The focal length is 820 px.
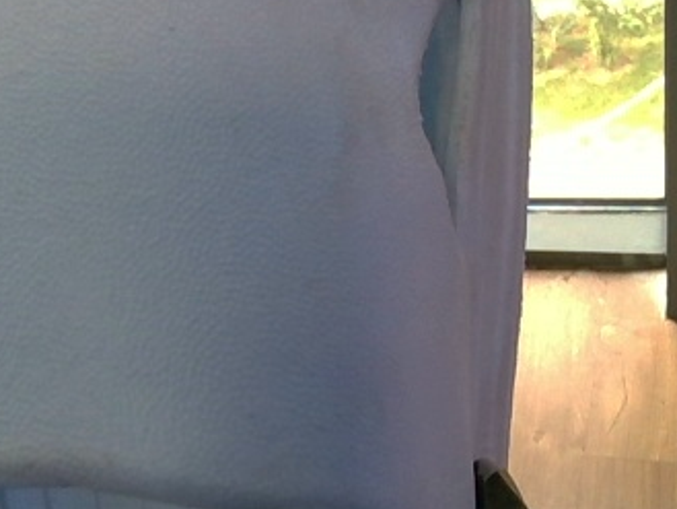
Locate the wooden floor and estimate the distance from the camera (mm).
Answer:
(634,491), 861 mm

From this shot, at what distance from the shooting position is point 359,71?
0.075 m

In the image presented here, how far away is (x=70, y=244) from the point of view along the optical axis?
0.220 feet

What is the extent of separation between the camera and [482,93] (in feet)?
0.316

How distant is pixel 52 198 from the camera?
68 mm

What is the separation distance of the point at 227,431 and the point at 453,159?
0.129ft

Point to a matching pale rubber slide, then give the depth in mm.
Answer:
[122,159], 69 mm

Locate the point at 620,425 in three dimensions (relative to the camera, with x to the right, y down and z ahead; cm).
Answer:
(32.7, 19.8, 92.8)

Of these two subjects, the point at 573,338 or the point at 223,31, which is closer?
the point at 223,31

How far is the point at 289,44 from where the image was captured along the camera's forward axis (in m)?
0.072

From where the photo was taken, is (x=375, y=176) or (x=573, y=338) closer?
(x=375, y=176)

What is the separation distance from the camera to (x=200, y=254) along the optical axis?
6.7cm

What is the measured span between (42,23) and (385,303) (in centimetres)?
3.7

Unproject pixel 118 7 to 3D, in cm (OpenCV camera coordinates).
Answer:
(-1.8, -2.1, 7.1)

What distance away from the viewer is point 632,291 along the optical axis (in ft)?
3.512

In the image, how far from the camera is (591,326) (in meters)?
1.049

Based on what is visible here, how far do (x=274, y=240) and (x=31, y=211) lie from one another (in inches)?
0.78
